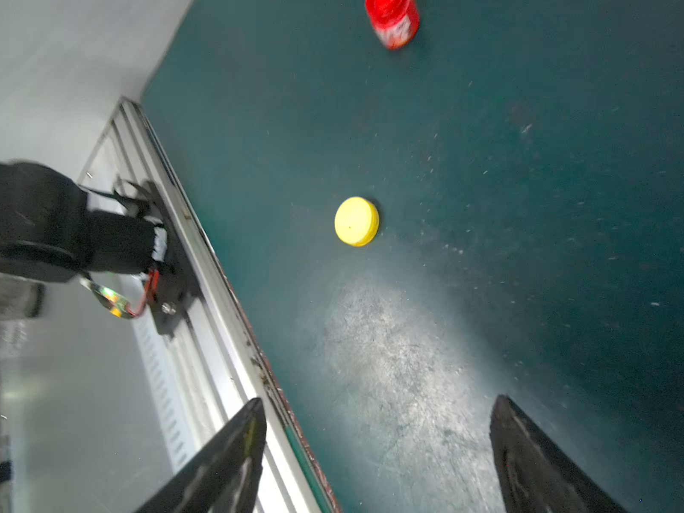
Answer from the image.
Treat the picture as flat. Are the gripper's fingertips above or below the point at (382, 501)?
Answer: The gripper's fingertips appear above the point at (382, 501) in the picture.
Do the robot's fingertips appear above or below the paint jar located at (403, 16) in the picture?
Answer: The robot's fingertips appear below the paint jar located at (403, 16) in the picture.
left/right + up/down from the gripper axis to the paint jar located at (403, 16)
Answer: You'd move 2.1 cm to the right and 13.8 cm up.
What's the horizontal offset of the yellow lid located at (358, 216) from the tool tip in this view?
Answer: Maybe 1.2 cm to the left.
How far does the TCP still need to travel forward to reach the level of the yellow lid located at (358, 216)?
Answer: 14.3 cm or so.
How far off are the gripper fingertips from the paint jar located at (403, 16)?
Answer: roughly 24.7 cm
